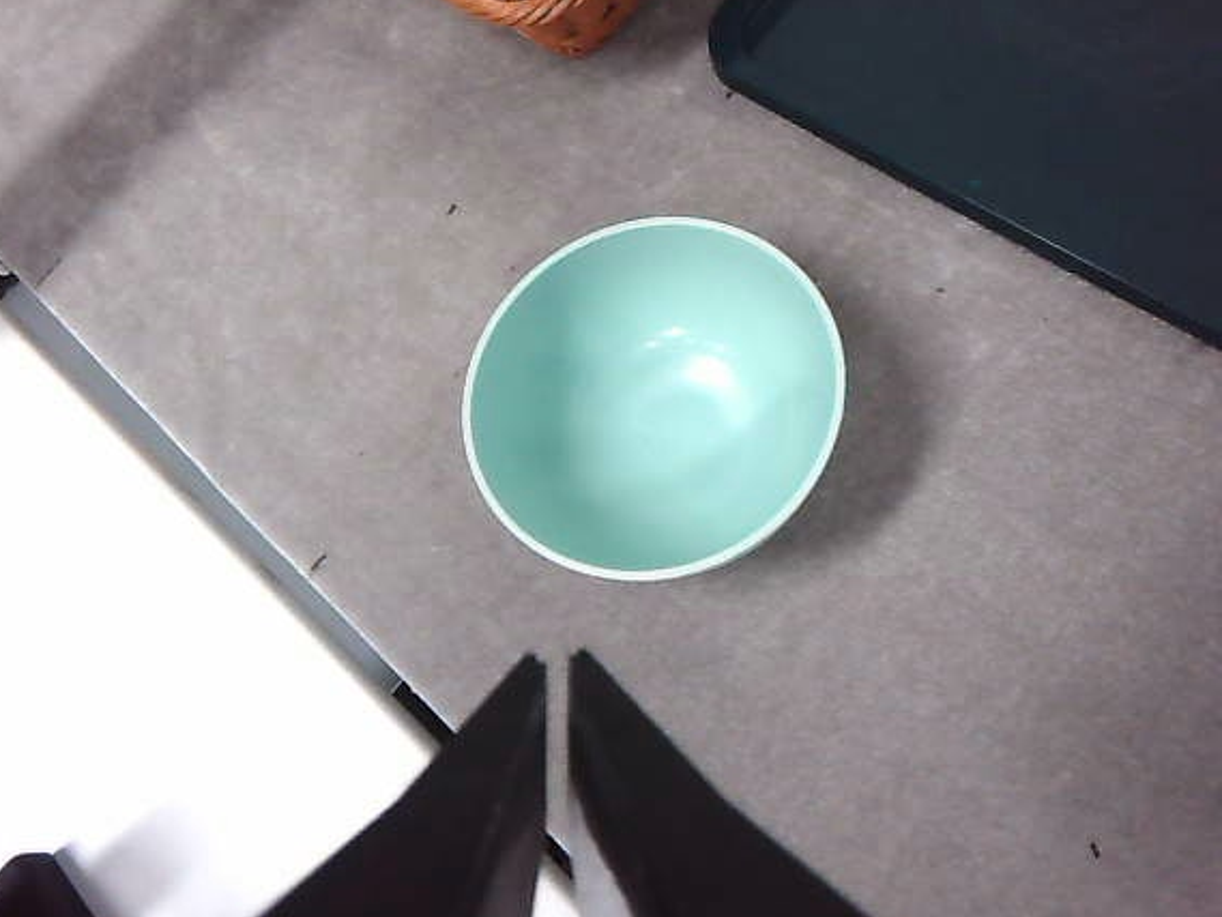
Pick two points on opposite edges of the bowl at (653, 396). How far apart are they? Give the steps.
Real size ≈ 12.4 cm
Opposite edges: (464, 399), (845, 399)
Size in the image = 845 - 464 = 381 px
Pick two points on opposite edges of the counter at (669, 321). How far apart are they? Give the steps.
Real size ≈ 25.2 cm
Opposite edges: (379, 645), (827, 146)
Size in the image = sqrt((827 - 379)^2 + (645 - 146)^2) = 671 px
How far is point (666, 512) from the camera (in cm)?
34.0
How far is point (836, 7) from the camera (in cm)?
38.2
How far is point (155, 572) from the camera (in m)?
0.399
